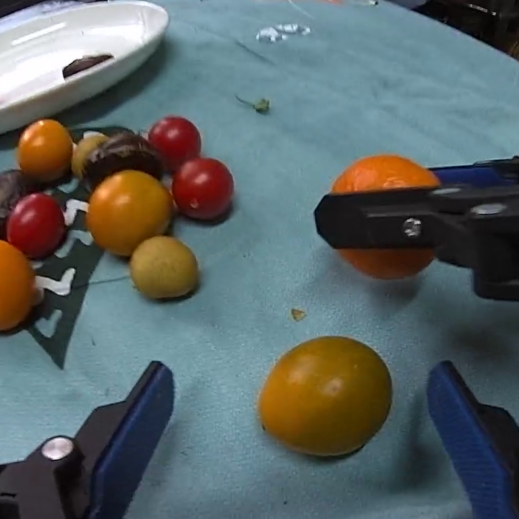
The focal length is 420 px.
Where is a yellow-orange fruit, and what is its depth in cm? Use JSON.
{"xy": [324, 395], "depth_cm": 11.0}
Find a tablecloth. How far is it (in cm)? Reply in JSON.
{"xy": [367, 85], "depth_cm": 28.7}
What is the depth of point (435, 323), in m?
0.160
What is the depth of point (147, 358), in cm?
14.3
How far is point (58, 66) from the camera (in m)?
0.298
